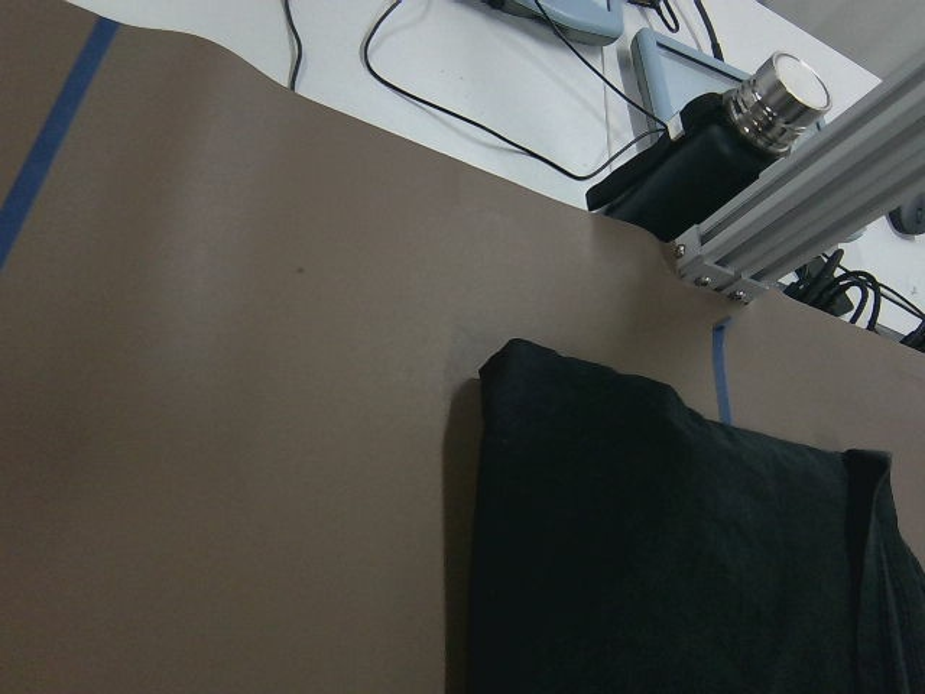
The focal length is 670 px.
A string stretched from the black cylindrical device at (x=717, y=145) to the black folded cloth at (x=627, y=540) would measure 24.2 centimetres.
